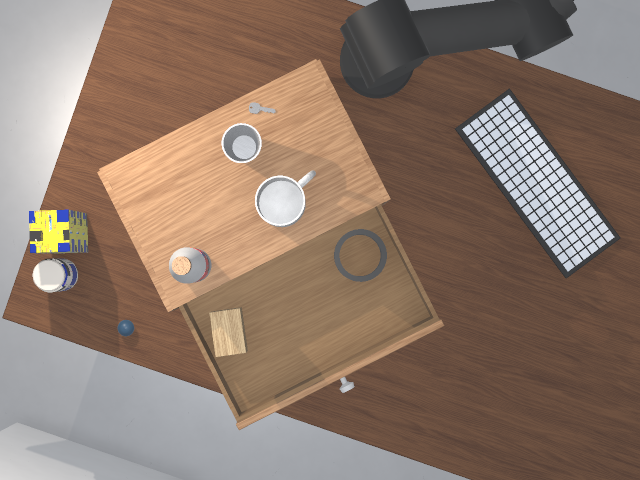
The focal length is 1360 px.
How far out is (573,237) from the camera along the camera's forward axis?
8.532 ft

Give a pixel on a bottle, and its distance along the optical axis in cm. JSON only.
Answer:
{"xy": [189, 265], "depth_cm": 216.4}

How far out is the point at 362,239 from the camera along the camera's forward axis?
2.499 metres

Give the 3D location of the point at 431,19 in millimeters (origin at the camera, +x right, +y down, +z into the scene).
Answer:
(194, -383, 2366)

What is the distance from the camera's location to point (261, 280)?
2.497 metres

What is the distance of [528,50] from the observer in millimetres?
2459

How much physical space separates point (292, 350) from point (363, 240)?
9.46 inches

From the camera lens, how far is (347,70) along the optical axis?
8.489 feet

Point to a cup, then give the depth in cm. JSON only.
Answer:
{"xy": [241, 143], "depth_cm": 239.5}

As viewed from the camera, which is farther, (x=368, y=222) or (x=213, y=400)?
(x=213, y=400)

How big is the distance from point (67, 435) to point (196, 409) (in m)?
0.311

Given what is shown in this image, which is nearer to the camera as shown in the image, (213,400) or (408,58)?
(408,58)

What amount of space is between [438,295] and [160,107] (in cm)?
64.6

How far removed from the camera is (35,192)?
126.88 inches

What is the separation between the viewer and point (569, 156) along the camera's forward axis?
103.15 inches

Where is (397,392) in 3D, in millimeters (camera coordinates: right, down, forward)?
(149, 293, 2613)

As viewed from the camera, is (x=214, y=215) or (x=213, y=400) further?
(x=213, y=400)

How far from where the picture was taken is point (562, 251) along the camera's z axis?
2603mm

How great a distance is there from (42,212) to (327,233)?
51.5cm
